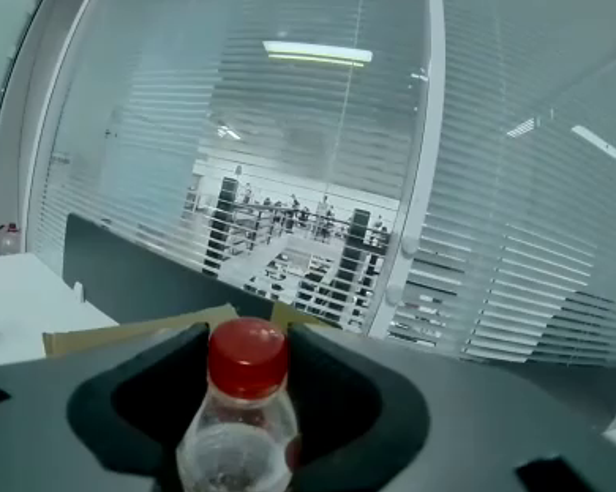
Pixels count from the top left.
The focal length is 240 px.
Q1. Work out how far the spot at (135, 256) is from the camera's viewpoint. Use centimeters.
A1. about 47.9 centimeters

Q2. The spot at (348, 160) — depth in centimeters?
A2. about 46.6 centimeters

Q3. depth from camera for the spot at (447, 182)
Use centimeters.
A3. about 43.4 centimeters

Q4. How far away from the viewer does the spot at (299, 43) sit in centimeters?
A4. about 42.7 centimeters

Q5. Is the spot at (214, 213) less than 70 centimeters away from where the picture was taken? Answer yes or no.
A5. yes

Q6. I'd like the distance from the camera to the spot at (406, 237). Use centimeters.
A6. about 44.2 centimeters

